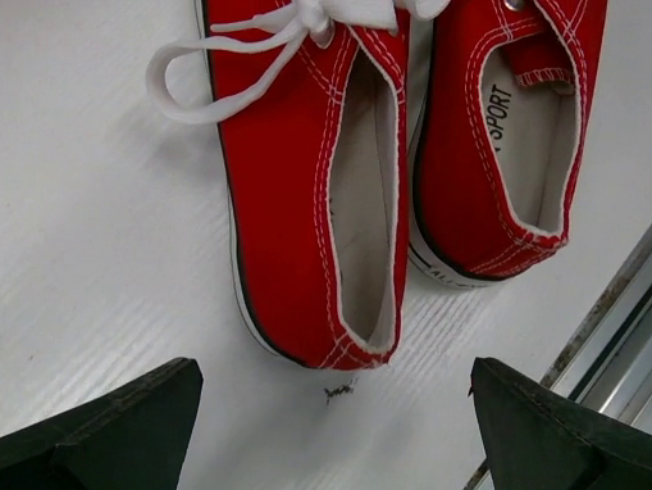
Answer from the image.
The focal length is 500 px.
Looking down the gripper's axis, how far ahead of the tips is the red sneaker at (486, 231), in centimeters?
4 cm.

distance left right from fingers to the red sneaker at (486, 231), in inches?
2 in to the right.

